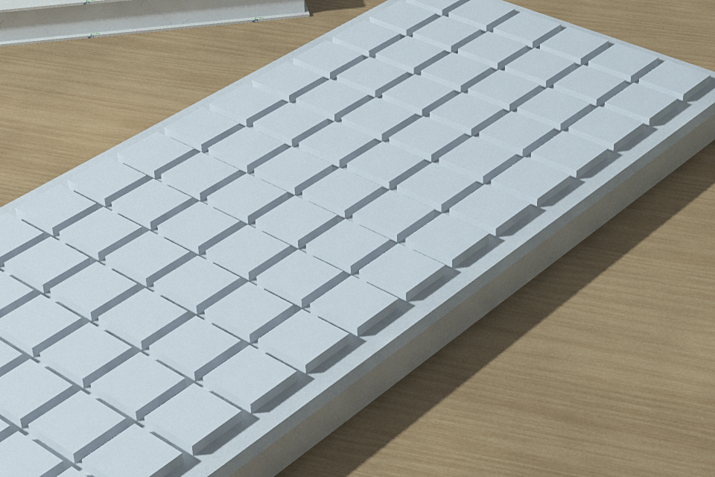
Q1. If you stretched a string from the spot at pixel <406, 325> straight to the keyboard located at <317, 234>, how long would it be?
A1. About 1.8 in.

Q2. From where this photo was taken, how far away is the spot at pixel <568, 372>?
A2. About 16.1 in.

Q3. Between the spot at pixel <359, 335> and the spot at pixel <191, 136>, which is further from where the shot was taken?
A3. The spot at pixel <191, 136>.

